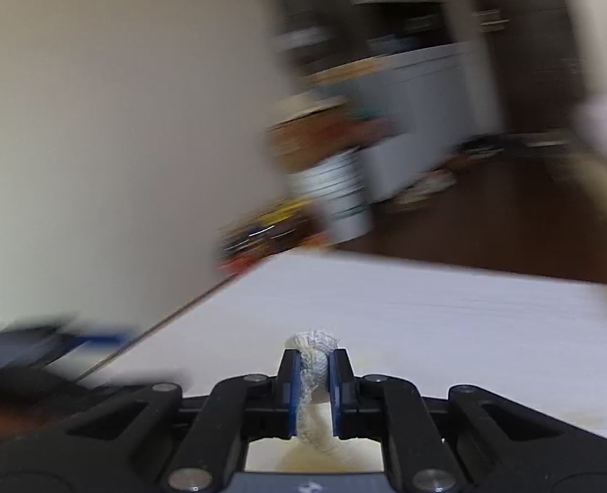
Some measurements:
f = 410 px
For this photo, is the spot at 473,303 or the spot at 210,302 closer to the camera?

The spot at 473,303

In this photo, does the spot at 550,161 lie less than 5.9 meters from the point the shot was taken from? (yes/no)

Yes

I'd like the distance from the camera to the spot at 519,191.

About 2.13 meters

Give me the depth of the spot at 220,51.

About 1.94 meters

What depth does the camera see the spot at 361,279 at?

About 0.49 meters

